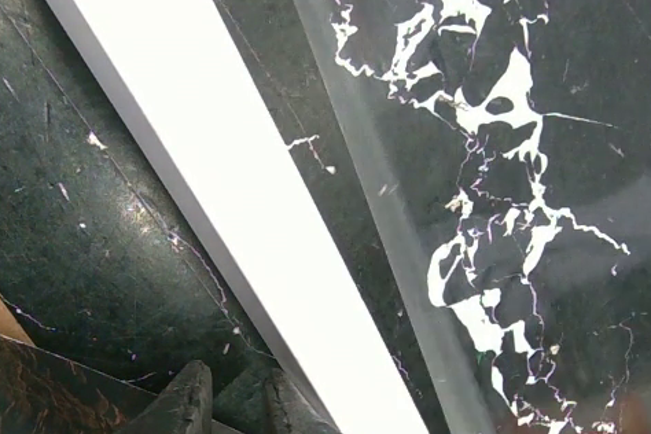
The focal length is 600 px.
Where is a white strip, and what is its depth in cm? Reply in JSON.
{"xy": [162, 58], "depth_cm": 12.4}
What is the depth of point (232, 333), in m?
0.157
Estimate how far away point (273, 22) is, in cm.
13.3
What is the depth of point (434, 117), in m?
0.159
